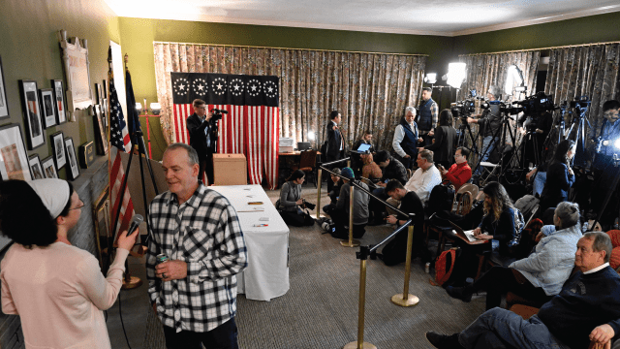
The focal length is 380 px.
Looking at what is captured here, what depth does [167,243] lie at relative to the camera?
173 cm

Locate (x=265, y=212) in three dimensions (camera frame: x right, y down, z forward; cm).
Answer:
(-43, 37, 368)

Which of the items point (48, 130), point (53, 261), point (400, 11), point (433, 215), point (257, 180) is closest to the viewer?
point (53, 261)

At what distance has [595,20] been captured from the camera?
18.5 ft

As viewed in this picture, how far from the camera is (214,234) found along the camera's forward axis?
1676 millimetres

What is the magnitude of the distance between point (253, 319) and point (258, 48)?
17.8ft

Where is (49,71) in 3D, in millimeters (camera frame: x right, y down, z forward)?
(-1924, -763, 2818)

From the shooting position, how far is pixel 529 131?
576 cm

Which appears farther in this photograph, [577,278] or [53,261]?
[577,278]

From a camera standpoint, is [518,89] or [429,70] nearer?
[518,89]

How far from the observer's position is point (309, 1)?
5.32 meters

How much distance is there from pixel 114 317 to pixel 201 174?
281 centimetres

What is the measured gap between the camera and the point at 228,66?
7109mm

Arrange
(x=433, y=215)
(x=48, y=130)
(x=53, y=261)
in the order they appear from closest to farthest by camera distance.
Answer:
(x=53, y=261) < (x=48, y=130) < (x=433, y=215)

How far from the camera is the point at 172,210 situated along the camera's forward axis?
5.65 feet

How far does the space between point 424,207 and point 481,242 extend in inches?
48.3

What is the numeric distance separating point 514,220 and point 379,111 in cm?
499

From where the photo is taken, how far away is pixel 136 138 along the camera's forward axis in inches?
134

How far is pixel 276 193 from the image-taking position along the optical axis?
7.00 m

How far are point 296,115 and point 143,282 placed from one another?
480 centimetres

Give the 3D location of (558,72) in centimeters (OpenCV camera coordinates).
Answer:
(395, -163, 606)

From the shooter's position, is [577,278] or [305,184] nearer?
[577,278]

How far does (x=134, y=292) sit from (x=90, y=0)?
3.26 metres
